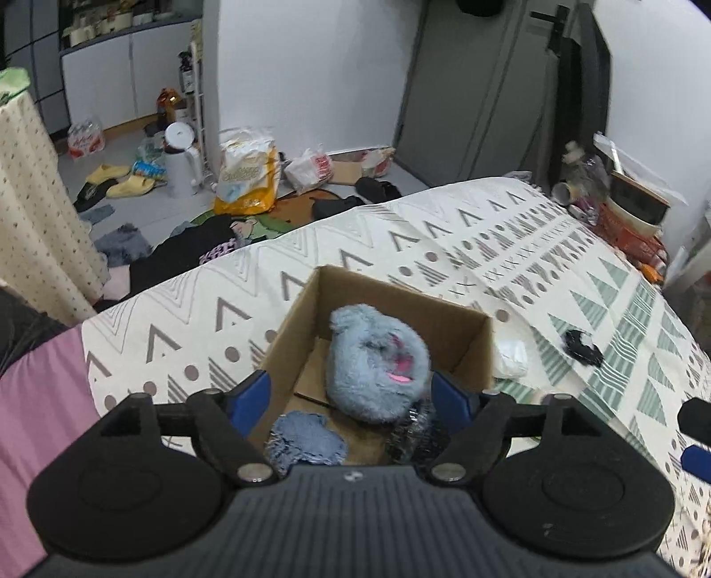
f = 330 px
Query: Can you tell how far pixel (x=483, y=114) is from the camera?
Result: Estimated at 1.15 m.
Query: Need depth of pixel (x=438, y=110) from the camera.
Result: It's roughly 1.33 m from the lens.
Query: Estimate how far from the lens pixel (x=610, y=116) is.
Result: I'd estimate 0.70 m.
